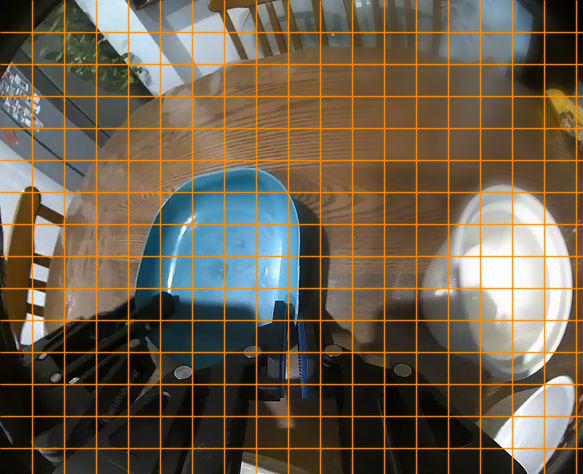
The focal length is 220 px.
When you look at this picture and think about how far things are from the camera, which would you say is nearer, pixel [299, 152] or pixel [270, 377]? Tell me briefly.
Pixel [270, 377] is closer to the camera.
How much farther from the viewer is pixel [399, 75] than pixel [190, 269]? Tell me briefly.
That's about 2.5 centimeters.
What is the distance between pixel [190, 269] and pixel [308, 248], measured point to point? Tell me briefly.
They're about 8.7 centimeters apart.
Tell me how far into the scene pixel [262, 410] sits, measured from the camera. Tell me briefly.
I'd estimate 11.6 centimeters.
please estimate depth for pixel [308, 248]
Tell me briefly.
Estimated at 14.3 centimeters.
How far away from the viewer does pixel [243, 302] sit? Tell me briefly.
Depth: 13.9 centimeters.
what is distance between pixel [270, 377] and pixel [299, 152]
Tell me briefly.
Somewhere around 16.0 centimeters.
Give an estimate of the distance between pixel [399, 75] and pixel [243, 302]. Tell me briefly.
Straight line: 28.6 centimeters.
